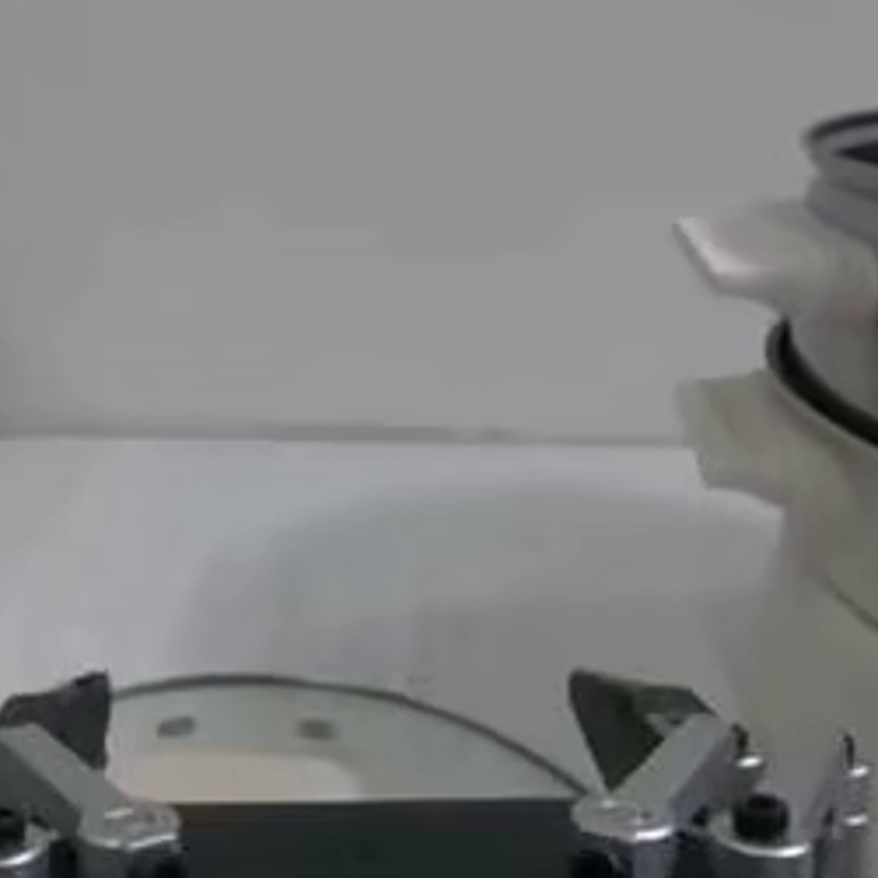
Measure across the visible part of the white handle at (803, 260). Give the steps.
Physical size ≈ 5.2 cm
Edges: (685, 254), (877, 265)
Size in pixels = √((877 - 685)² + (265 - 254)²) = 192 px
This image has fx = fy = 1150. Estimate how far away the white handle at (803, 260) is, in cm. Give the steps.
Distance = focal length · physical size / size in pixels = 1150 · 5.2 / 192 = 31.1 cm
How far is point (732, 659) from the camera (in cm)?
47.4
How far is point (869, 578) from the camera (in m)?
0.324
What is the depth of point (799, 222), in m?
0.337
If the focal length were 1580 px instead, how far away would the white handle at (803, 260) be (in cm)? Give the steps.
Distance = focal length · physical size / size in pixels = 1580 · 5.2 / 192 = 42.8 cm
